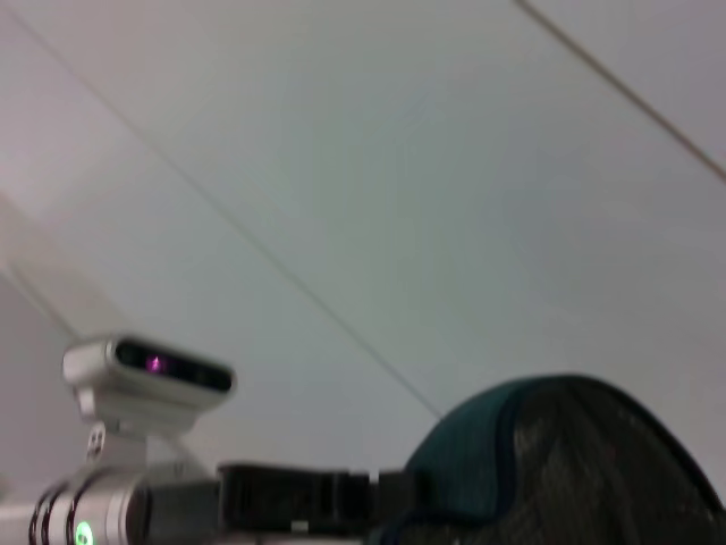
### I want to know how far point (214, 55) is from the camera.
21.1 in

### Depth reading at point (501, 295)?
19.5 in

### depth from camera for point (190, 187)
26.6 in

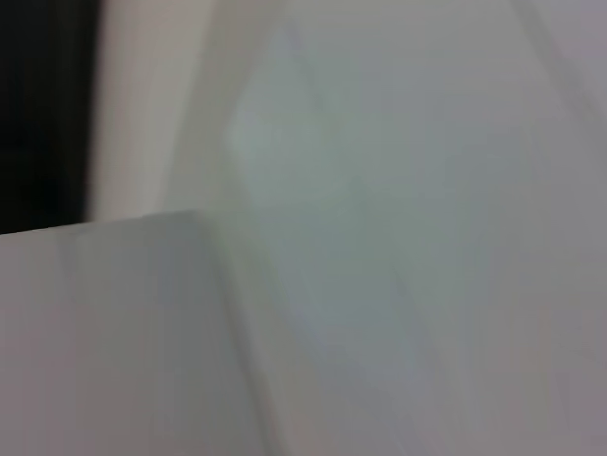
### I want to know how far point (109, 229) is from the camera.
56.6 in

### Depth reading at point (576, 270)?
21.4 in

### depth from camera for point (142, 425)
48.9 in

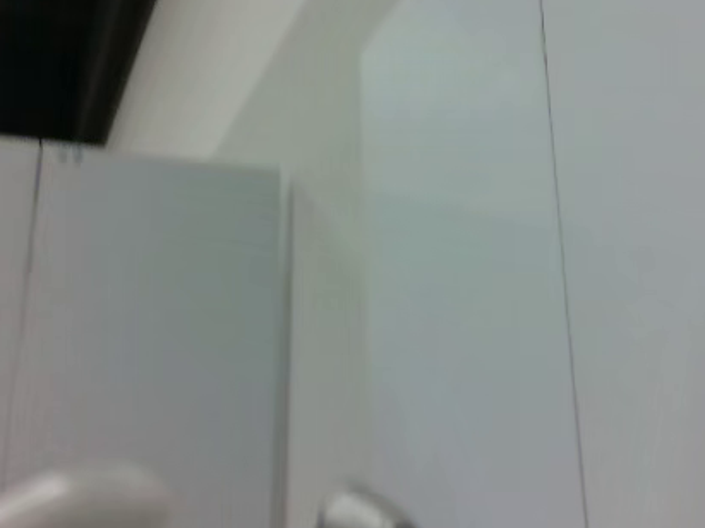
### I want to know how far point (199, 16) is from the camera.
85.4 in

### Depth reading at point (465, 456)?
34.7 in

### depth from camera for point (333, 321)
48.5 in

